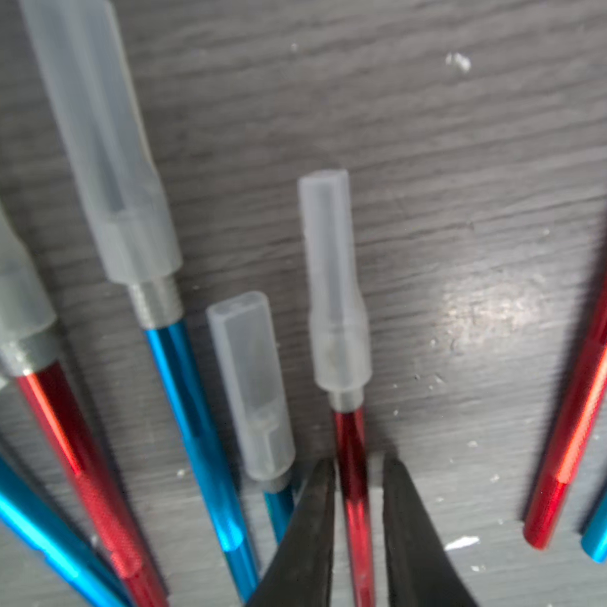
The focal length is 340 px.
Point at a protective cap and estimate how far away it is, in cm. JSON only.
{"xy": [73, 28], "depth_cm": 5.3}
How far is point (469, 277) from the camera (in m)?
0.073
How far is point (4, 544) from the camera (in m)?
0.100
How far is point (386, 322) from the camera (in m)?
0.076
